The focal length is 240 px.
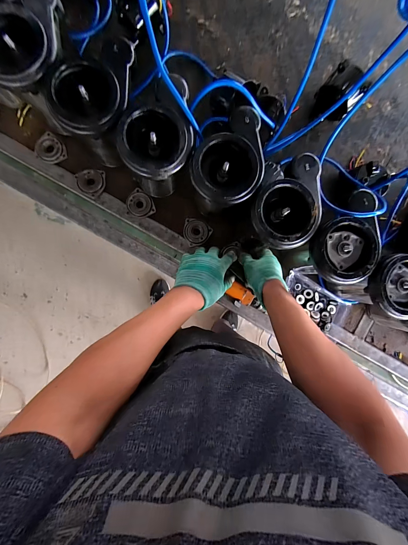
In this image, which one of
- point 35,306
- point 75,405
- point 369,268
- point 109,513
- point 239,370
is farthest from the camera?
point 35,306

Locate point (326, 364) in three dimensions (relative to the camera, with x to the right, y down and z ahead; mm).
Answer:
(169, 127, 336)

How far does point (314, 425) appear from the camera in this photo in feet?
0.786

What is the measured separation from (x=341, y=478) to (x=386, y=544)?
37mm

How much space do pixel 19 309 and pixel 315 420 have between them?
147.7 cm

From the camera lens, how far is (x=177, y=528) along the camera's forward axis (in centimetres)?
15.0

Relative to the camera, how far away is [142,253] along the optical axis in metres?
0.567

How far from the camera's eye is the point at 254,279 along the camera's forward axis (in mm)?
476

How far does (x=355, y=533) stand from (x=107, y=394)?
0.247 meters

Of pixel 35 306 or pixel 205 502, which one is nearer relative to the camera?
pixel 205 502

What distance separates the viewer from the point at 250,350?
0.483 meters

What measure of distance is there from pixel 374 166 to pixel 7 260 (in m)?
1.592

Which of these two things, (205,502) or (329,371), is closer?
(205,502)

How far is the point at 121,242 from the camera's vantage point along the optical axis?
56.3 cm

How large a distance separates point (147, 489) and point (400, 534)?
177 millimetres

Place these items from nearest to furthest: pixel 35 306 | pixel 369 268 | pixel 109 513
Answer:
1. pixel 109 513
2. pixel 369 268
3. pixel 35 306

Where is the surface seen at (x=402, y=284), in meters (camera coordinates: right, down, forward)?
(0.358, 0.022, 0.438)

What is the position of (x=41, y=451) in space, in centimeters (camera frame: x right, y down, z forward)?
(-14.4, 15.8, 21.6)

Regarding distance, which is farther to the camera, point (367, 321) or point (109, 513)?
point (367, 321)

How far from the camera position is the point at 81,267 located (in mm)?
1314

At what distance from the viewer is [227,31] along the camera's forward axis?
1.919ft

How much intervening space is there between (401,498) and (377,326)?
1.688 ft

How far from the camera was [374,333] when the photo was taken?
2.032ft
